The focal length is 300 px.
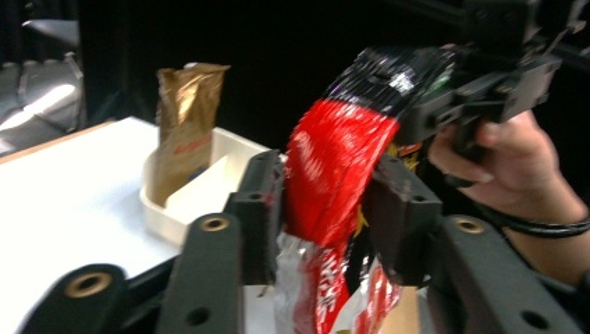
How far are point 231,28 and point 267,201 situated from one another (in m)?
1.182

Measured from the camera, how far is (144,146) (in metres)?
0.494

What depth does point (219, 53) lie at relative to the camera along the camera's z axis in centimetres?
116.8

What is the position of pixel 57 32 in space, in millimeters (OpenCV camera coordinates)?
(-1049, -596, 1324)

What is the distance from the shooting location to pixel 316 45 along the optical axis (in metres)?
1.020

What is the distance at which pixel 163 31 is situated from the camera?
1.209 metres

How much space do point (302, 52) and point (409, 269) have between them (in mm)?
1053

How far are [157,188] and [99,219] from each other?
0.084m

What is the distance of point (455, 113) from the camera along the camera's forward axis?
17.3 cm

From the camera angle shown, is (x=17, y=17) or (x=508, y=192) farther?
(x=17, y=17)

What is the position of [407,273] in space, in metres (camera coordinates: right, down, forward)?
(0.029, 0.028, 0.079)

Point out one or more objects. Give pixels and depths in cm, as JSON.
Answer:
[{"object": "upright gold-brown foil bag", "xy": [182, 125], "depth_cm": 32.0}, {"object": "shallow white plastic tray", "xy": [182, 202], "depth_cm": 35.5}]

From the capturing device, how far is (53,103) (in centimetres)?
165.2

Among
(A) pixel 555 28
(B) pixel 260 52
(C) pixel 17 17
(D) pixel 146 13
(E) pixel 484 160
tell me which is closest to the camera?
(A) pixel 555 28

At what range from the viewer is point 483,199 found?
271mm

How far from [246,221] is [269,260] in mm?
13

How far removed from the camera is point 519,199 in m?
0.256

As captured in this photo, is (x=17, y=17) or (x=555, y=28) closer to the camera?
(x=555, y=28)
